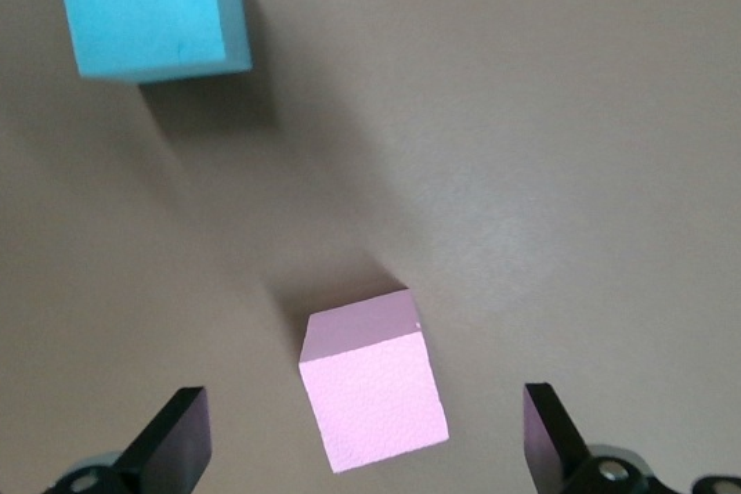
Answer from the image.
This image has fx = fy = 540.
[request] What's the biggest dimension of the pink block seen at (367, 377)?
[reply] 8.1 cm.
